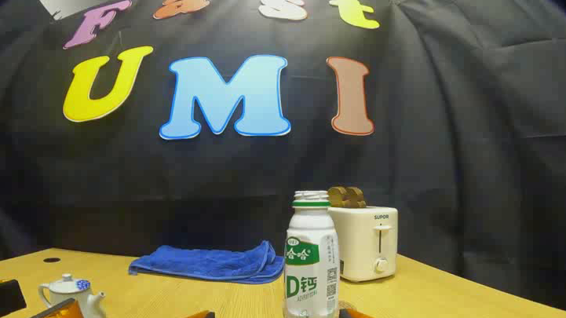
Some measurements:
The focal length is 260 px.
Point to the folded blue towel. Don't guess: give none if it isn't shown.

(209, 264)

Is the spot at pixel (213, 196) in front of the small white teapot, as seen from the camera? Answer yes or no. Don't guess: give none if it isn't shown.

No.

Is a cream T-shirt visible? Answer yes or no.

No.

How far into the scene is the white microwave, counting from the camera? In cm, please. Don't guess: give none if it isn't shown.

none

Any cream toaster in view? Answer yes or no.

Yes.

